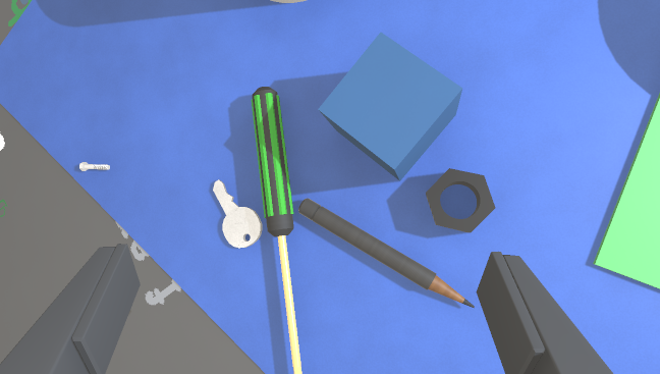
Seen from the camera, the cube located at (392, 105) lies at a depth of eighteen centimetres.
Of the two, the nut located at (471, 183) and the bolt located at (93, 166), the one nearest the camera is the nut.
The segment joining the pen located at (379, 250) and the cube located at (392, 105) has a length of seven centimetres.
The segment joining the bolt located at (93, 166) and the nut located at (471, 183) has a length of twenty-one centimetres.
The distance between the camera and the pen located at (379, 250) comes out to twenty-one centimetres.
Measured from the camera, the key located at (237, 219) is twenty-three centimetres away.
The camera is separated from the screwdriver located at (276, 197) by twenty-two centimetres.
